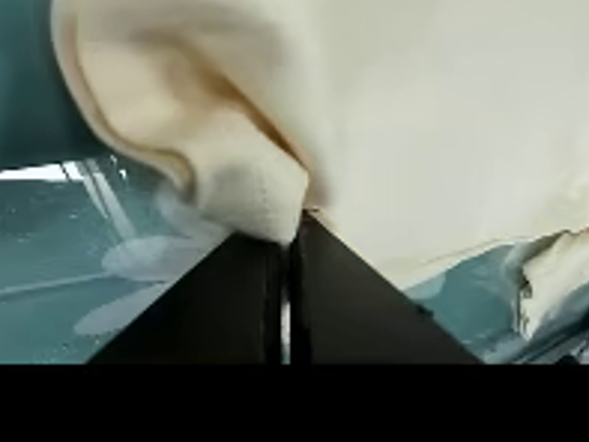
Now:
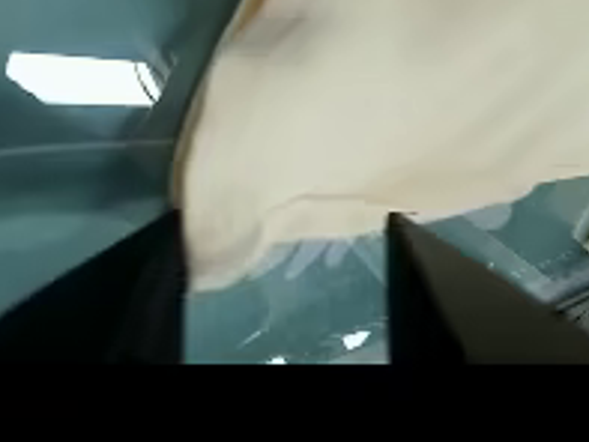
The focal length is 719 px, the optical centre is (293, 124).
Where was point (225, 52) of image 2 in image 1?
moved
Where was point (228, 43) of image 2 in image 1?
moved
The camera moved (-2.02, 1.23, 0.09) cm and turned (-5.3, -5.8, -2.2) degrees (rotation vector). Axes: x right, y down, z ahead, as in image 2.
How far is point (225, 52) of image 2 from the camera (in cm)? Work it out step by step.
In image 1: it moved, so can't triangulate
Depth ≈ 15.4 cm
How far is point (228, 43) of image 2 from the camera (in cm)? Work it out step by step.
In image 1: it moved, so can't triangulate
Depth ≈ 15.2 cm
